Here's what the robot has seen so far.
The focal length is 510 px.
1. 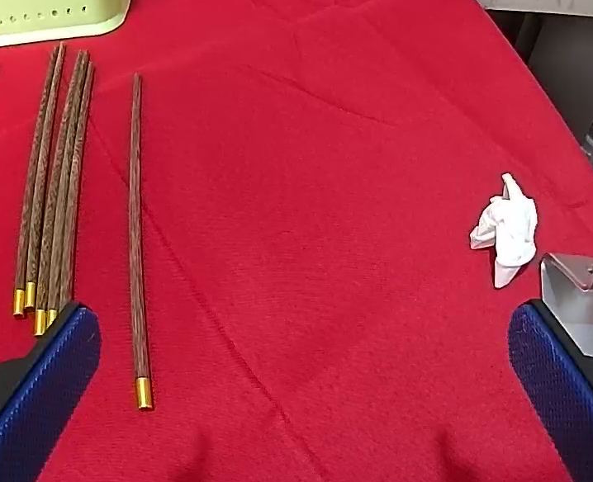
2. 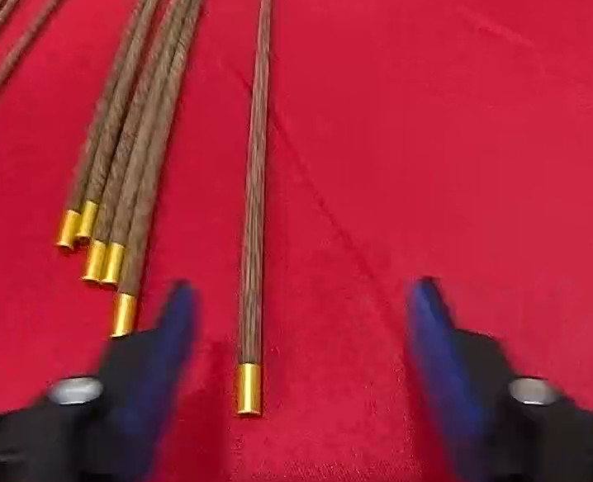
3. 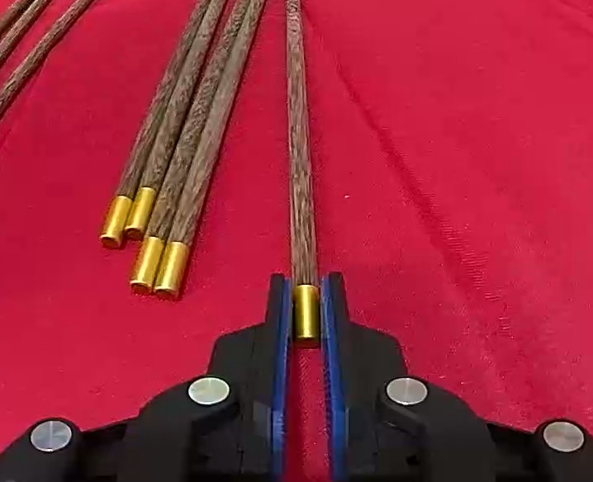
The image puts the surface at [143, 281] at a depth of 0.138 metres.
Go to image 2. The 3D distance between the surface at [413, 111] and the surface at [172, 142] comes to 0.106 metres.
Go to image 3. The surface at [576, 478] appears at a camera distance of 0.057 metres.
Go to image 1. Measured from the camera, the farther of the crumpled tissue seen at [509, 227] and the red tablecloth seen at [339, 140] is the red tablecloth.
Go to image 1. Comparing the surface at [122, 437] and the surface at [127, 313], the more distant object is the surface at [127, 313].
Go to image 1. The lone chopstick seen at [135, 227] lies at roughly 0.288 metres from the camera.
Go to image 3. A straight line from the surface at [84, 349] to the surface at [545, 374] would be 0.126 metres long.
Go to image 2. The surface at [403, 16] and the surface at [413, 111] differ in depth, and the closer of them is the surface at [413, 111].
